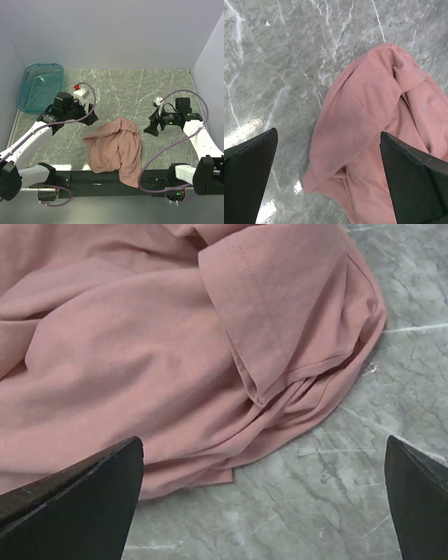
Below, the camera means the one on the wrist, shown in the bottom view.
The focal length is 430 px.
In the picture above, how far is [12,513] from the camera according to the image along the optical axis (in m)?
0.088

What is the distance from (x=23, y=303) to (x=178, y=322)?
0.101 m

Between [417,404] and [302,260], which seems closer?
[302,260]

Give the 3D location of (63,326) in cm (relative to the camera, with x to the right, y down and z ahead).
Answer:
(-9.1, -3.8, 25.5)

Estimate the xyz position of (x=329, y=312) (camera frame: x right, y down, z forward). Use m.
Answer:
(0.062, -0.047, 0.242)

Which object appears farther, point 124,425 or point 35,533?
point 124,425

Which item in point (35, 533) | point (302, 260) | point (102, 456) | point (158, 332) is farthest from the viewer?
point (158, 332)

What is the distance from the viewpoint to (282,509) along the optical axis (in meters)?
0.265

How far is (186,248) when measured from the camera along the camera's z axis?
27.6cm

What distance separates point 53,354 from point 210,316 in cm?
9.4

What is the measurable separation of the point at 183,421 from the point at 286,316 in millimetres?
85

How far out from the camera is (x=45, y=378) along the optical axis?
0.255m

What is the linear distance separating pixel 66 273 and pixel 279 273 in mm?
146

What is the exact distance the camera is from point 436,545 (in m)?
0.094

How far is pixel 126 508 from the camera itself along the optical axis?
0.137 meters

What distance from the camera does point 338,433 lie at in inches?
10.33

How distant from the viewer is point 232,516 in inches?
10.81

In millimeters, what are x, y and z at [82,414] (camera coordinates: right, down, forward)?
(-81, 13, 256)

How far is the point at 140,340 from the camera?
0.246m

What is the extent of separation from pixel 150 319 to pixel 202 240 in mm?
62

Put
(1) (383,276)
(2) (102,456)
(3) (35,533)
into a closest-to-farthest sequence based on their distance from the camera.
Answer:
(3) (35,533) → (2) (102,456) → (1) (383,276)

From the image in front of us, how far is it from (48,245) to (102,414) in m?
0.165

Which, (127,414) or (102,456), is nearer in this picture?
(102,456)
